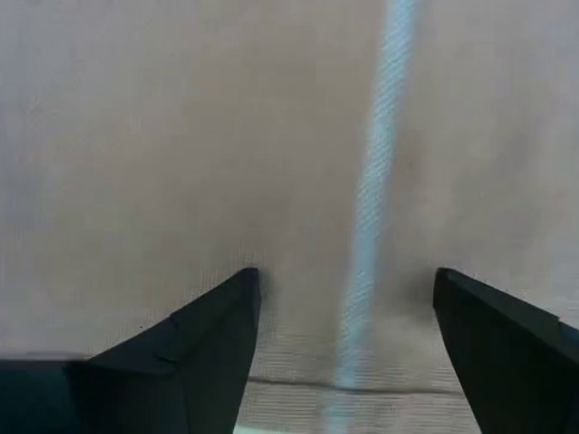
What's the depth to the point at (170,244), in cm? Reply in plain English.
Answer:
The depth of the point at (170,244) is 11.2 cm.
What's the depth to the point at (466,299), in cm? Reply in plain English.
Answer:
The depth of the point at (466,299) is 8.5 cm.
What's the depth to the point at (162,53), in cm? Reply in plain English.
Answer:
The depth of the point at (162,53) is 10.1 cm.
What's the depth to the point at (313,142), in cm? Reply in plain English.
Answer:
The depth of the point at (313,142) is 10.5 cm.
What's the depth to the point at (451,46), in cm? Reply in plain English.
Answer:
The depth of the point at (451,46) is 10.0 cm.
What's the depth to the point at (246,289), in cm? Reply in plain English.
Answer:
The depth of the point at (246,289) is 9.1 cm.
